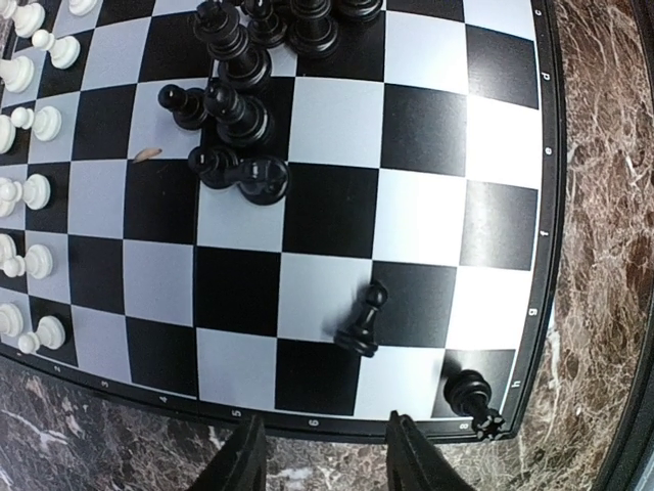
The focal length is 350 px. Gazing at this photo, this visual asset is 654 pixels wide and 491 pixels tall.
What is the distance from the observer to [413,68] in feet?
0.368

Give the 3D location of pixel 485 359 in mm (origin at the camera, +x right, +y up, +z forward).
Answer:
(66, -44, 122)

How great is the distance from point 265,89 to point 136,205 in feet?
0.214

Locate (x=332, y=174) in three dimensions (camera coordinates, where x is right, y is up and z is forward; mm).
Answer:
(5, 25, 118)

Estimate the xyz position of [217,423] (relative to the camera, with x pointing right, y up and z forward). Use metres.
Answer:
(-0.043, -0.075, 0.131)

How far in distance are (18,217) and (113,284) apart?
6.8 centimetres

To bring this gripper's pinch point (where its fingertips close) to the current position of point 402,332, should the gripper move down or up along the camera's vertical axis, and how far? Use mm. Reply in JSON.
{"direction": "up", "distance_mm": 23}

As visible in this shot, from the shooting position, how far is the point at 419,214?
11.8cm

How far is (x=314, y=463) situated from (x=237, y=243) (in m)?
0.112

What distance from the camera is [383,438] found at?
0.128 metres

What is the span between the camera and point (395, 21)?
0.111 m

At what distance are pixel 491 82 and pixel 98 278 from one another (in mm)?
174

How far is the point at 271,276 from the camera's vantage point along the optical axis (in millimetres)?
123

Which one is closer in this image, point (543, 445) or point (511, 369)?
point (511, 369)

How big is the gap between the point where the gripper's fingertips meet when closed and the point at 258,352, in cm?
4.4

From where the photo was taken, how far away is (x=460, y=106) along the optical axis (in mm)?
113

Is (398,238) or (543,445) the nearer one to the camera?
(398,238)

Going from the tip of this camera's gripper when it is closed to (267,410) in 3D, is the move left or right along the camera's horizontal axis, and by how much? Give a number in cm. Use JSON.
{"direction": "left", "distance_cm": 2.3}

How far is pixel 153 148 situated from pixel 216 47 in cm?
5.1

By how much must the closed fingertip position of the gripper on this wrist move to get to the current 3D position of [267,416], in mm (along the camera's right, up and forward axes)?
(-23, -14, 37)

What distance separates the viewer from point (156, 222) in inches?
4.83

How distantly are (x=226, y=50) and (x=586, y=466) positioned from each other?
0.911 feet

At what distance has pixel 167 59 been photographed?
0.116m

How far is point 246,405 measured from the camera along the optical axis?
12.9 cm
